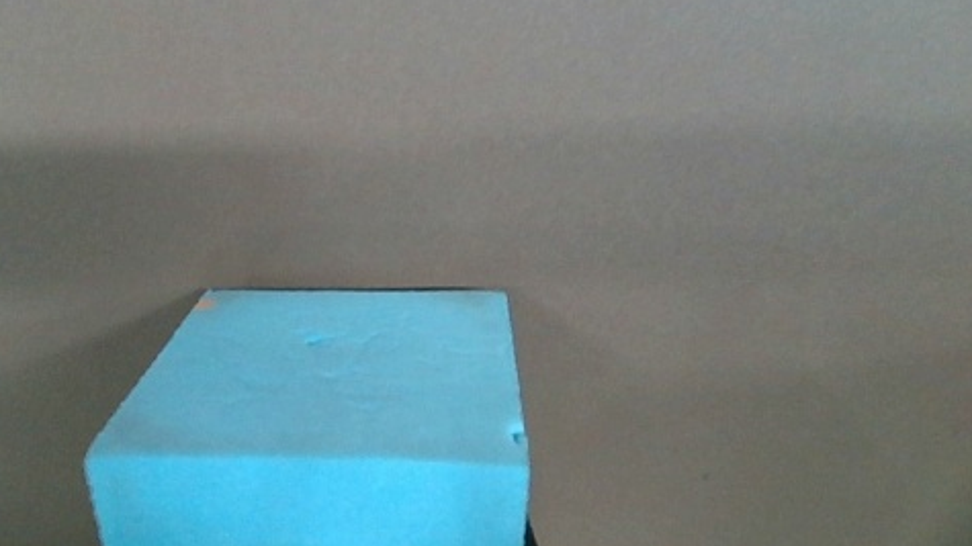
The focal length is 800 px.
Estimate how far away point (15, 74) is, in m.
0.15
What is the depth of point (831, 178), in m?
0.16
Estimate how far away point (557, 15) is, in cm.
15.0
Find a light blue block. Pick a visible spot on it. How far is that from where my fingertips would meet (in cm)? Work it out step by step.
Where the fingertips would meet: pixel (339, 528), depth ≈ 16.4 cm
Light blue block: pixel (307, 481), depth ≈ 10.4 cm
Forward = object depth - fingertip depth = 10.4 - 16.4 = -6.0 cm
Right of the fingertips ≈ 0.0 cm
Down from the fingertips ≈ -2.8 cm
Total distance = sqrt(forward^2 + right^2 + down^2) = sqrt((-6.0)^2 + 0.0^2 + (-2.8)^2) = 6.6 cm
